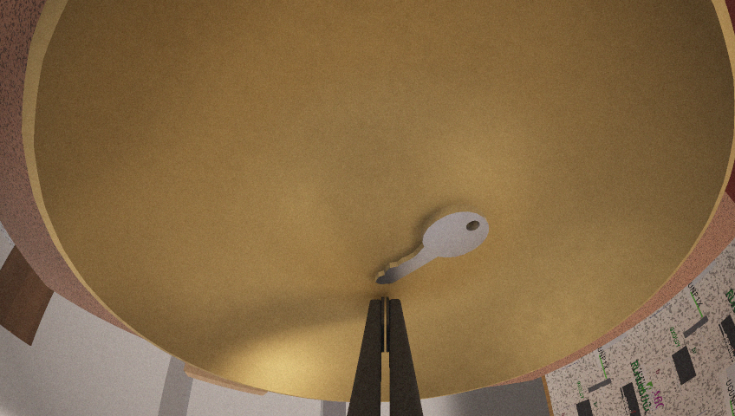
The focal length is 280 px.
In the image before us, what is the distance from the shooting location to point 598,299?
0.07 meters

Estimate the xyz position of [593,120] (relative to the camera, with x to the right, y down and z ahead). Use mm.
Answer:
(45, -18, 42)

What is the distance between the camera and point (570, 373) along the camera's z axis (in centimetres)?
35.9

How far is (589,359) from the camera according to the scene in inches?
13.25

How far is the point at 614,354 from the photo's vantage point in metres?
0.30

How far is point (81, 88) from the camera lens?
0.02 metres

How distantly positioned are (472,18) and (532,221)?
0.215 ft

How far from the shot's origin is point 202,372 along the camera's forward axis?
4.491 ft

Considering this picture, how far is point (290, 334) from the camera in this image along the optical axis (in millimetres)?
100

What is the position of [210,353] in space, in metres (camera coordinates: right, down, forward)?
(-0.055, 0.051, 0.078)

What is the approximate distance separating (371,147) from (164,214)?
0.05m

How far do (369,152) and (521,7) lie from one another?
42mm

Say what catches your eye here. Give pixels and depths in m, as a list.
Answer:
- bowl [342,158]: 0.061 m
- key [441,240]: 0.076 m

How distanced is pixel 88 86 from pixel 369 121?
49 mm

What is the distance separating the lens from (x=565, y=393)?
0.35m
